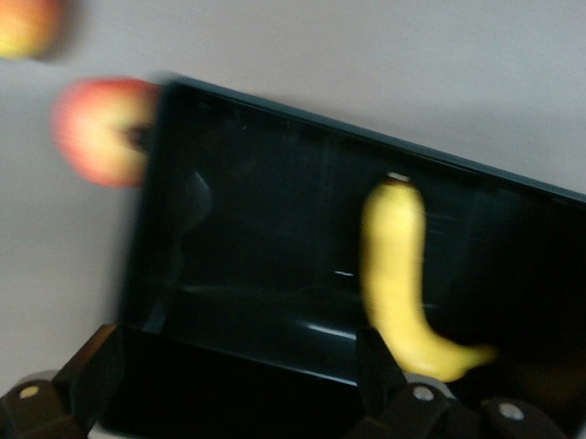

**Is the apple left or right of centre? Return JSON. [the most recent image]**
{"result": "left"}

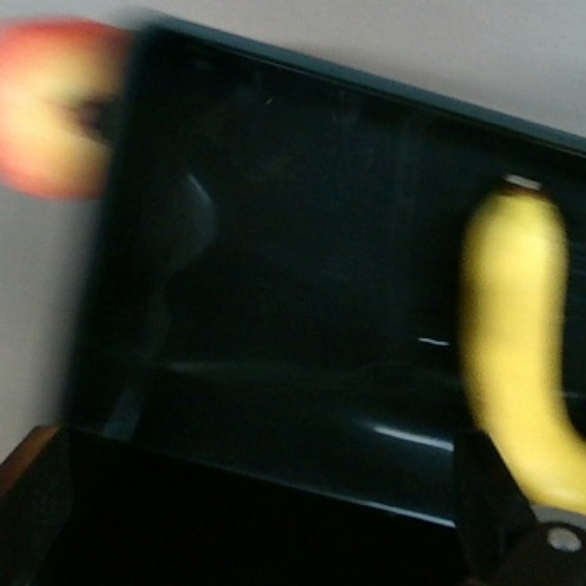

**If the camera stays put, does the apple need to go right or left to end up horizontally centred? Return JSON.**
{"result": "right"}

